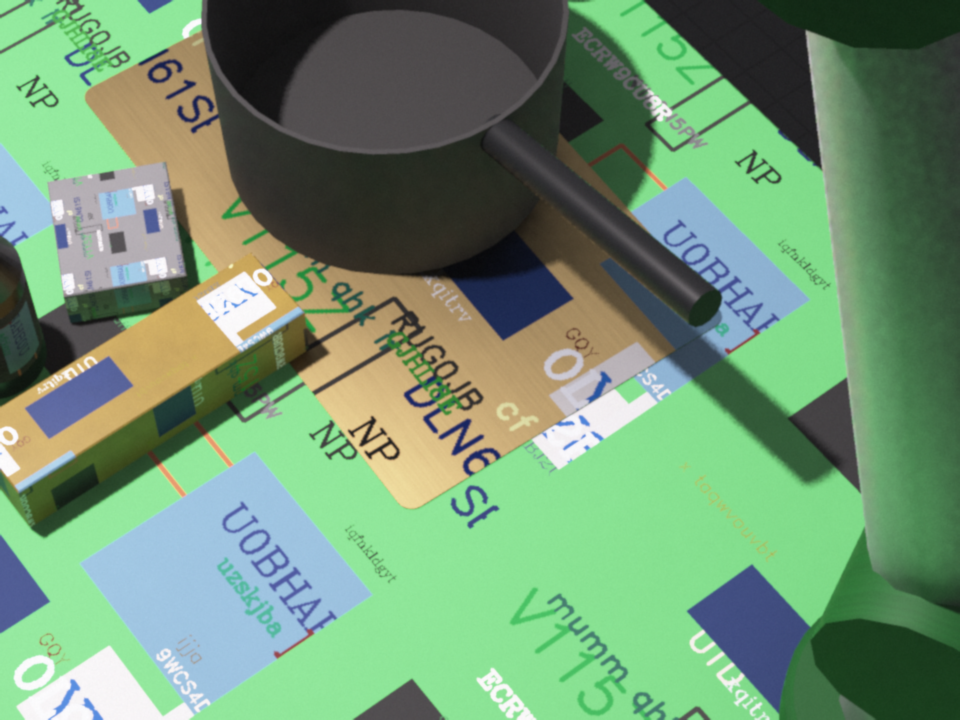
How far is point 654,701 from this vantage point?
1.191 metres

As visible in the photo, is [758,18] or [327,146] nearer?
[327,146]

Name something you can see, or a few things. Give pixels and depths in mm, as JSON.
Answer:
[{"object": "pot", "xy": [409, 101], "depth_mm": 1391}]

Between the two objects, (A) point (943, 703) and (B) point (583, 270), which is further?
(B) point (583, 270)

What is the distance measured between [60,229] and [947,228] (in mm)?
644

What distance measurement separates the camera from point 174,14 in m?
1.433

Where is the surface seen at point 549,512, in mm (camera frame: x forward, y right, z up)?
(1249, 37, -81)

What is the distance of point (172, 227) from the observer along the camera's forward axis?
4.310 feet

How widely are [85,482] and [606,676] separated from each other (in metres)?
0.293

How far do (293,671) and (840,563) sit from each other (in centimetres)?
28.9

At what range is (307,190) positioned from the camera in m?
1.275

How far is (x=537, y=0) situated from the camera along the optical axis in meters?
1.347

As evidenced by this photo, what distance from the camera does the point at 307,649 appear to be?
120.7 centimetres

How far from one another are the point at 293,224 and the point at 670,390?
0.749 feet

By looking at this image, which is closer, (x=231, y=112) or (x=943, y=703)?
(x=943, y=703)

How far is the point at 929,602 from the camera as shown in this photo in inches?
39.19

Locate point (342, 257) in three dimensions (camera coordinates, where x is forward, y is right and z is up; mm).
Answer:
(1321, -77, 57)

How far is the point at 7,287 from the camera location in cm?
122.2
